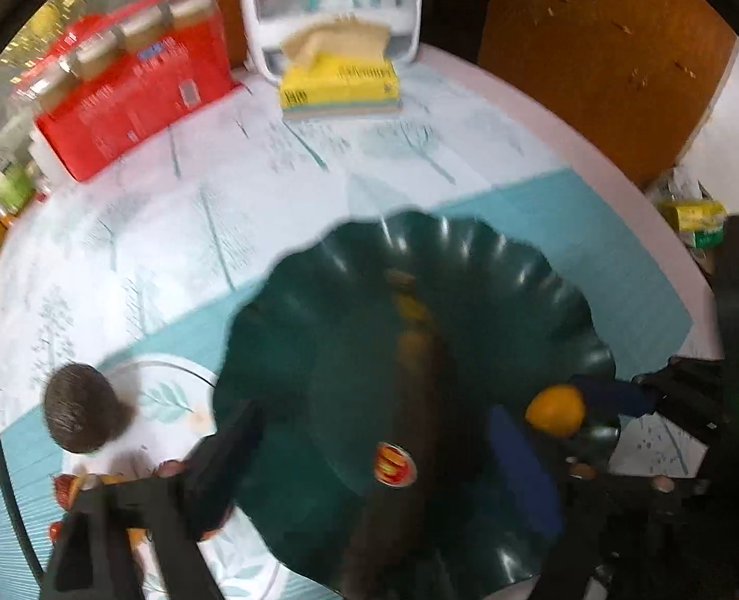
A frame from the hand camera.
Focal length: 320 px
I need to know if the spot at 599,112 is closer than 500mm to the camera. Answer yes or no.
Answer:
No
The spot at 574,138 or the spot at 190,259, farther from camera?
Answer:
The spot at 574,138
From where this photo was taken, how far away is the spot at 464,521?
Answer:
~128mm
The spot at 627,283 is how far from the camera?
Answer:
~219mm
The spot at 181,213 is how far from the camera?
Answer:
~252mm
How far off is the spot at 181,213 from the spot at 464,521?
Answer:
~321mm
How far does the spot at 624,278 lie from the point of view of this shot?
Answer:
~221mm
